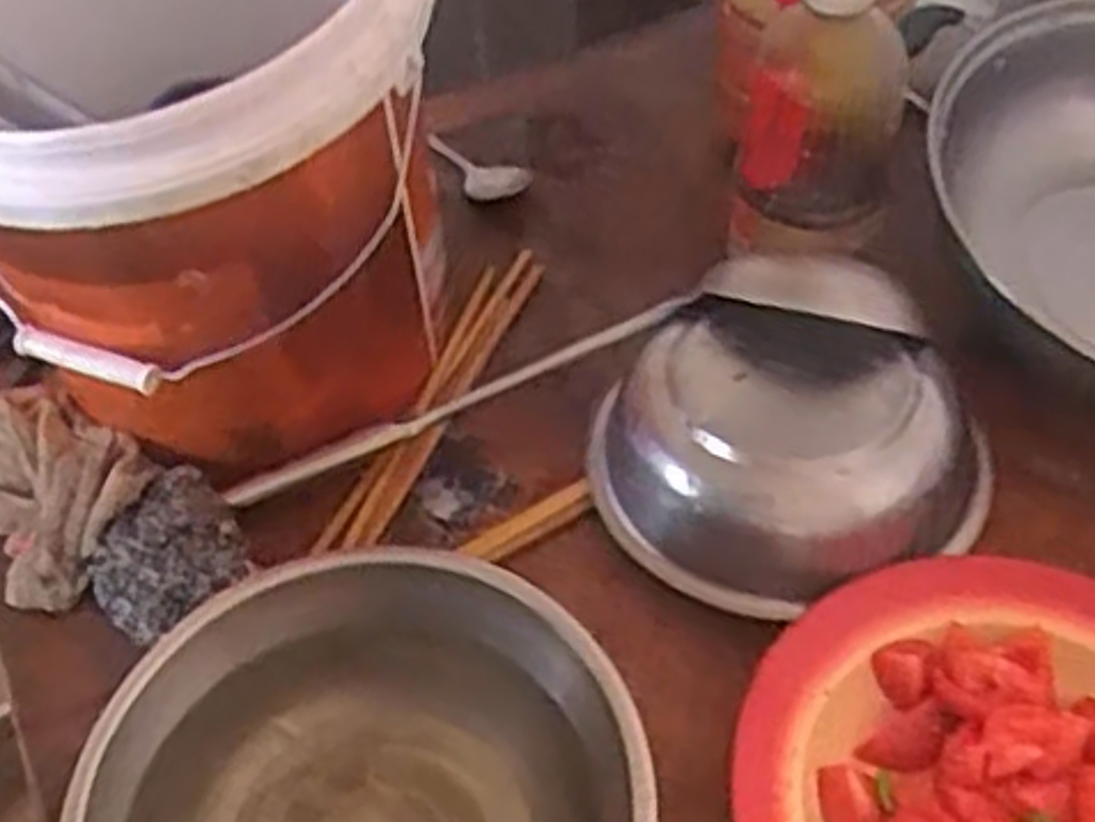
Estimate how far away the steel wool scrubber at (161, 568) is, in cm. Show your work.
Endpoints: (94, 602), (227, 507)
Actual size ~ 8.0 cm
Size in pixels = sqrt((227 - 94)**2 + (602 - 507)**2) = 163 px
Focal length ~ 1380 px
Depth = focal length * actual size / size in pixels = 1380 * 8.0 / 163 = 67.7 cm
